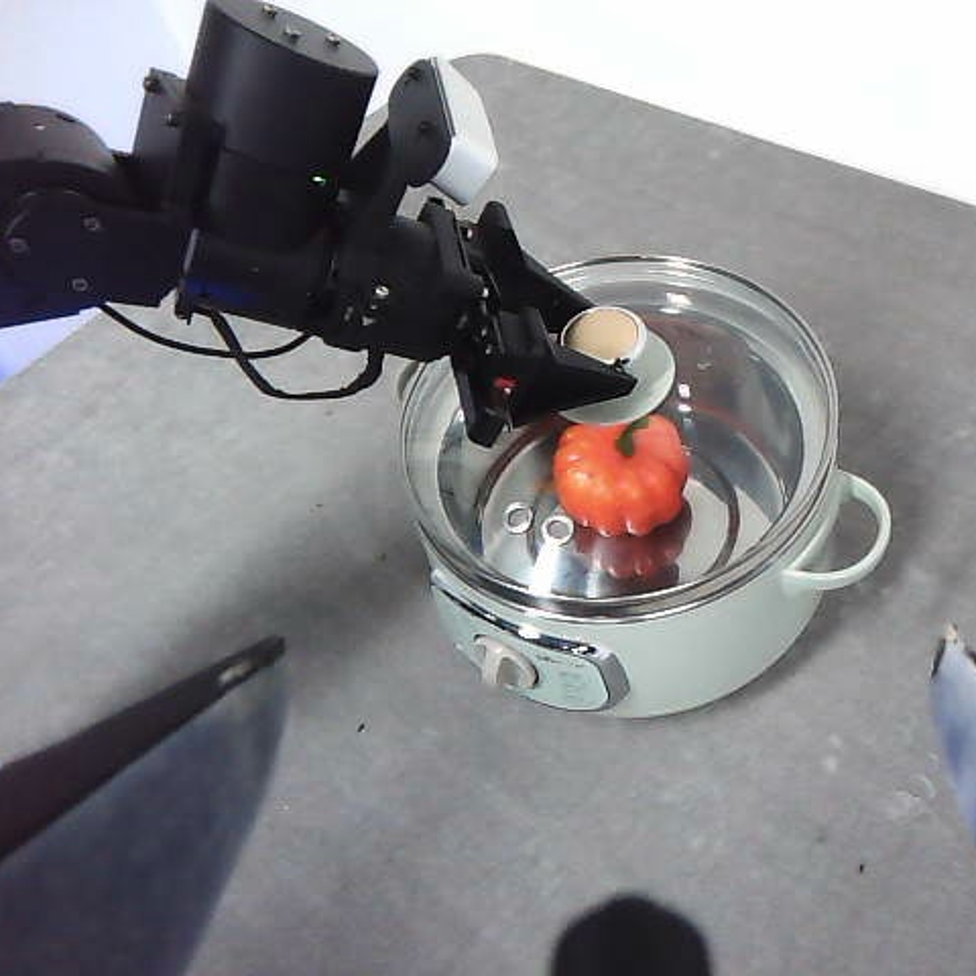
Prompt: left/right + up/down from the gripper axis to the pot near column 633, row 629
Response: In the end effector's frame, pointing the fingers straight at the pot near column 633, row 629 calls for a shift of 1 centimeter to the right and 15 centimeters down.

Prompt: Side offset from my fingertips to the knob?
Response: 6 centimeters to the left to line up with the knob.

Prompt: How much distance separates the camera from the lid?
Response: It's 56 centimeters away.

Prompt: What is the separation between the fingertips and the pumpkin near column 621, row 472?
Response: It measures 39 centimeters.

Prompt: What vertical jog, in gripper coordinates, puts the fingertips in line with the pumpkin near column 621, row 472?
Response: The gripper's vertical error to the pumpkin near column 621, row 472, expressed in its own frame, is 11 centimeters down.

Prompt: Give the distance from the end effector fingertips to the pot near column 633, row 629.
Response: Distance is 31 centimeters.

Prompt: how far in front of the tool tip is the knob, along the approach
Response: 30 centimeters ahead.

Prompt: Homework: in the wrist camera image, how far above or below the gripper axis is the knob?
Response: A correction of 19 centimeters down.

